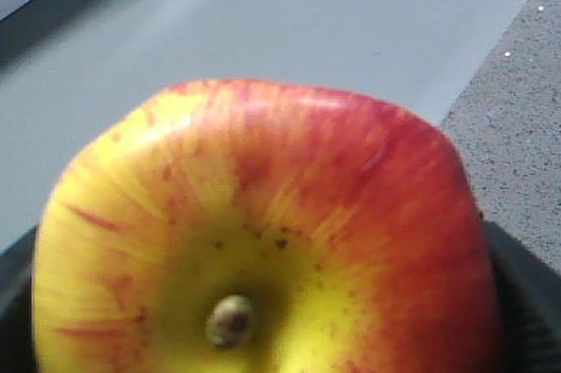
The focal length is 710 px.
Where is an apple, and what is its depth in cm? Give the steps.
Position in the image: (266, 281)
Endpoints: (35, 268), (489, 268)
Size in the image = 489 - 35 = 454 px
Physical size ≈ 6.0 cm
Distance from the camera = focal length × physical size / size in the image = 710 × 6.0 / 454 = 9.4 cm
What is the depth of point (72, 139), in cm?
175.2
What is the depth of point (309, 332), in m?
0.092
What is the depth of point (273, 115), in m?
0.096
